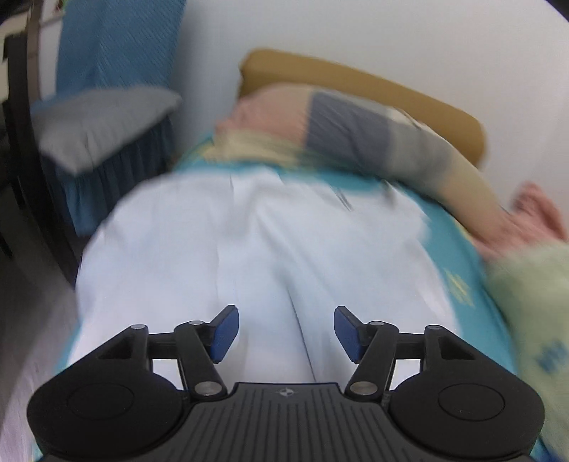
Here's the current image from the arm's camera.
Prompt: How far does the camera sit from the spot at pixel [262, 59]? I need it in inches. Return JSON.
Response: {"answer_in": 23.8}

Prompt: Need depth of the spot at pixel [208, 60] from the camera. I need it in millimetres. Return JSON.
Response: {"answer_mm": 714}

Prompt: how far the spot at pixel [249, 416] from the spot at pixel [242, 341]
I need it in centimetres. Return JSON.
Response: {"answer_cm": 16.0}

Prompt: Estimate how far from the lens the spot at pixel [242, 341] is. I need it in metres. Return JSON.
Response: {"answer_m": 0.205}

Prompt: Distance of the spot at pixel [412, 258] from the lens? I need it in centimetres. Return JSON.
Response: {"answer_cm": 29.4}

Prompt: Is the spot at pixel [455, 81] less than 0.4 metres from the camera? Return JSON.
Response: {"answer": false}

